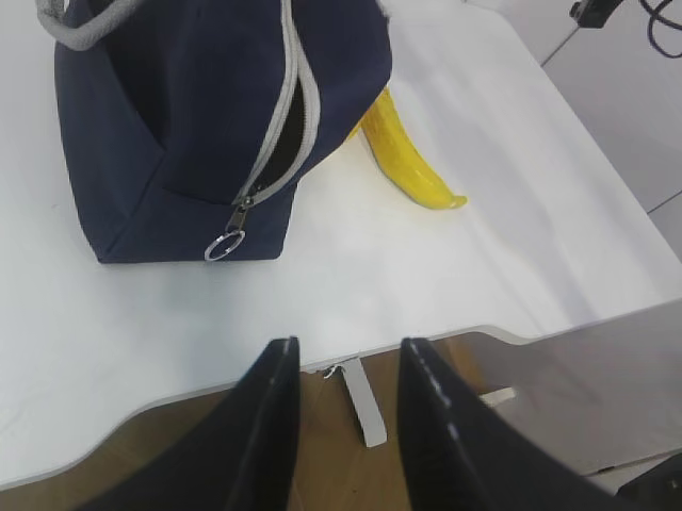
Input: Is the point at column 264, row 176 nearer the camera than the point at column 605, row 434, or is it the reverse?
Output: the point at column 264, row 176
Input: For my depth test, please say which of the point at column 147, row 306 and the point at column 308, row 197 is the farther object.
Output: the point at column 308, row 197
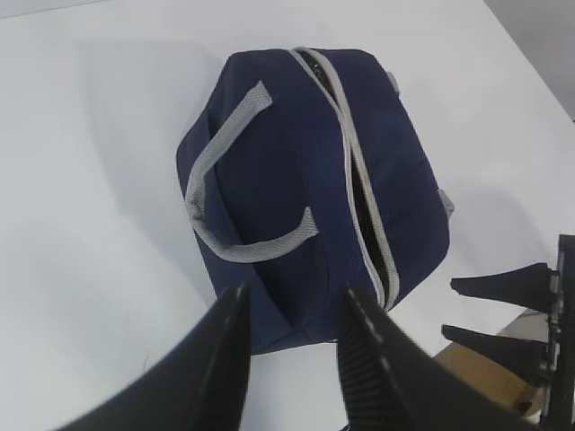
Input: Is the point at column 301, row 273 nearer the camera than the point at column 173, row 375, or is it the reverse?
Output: the point at column 173, row 375
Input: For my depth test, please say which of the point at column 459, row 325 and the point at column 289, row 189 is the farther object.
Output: the point at column 459, row 325
